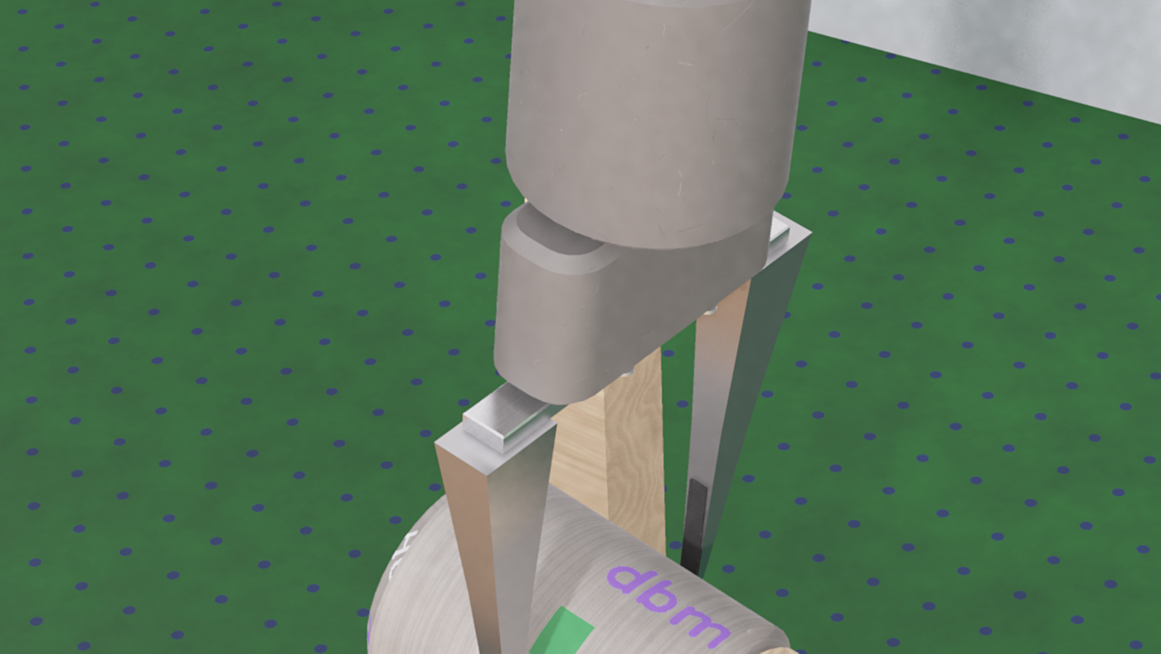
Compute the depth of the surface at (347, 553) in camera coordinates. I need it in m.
2.64 m

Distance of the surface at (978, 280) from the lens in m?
2.90 m

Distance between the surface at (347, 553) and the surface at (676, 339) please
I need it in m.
0.37 m

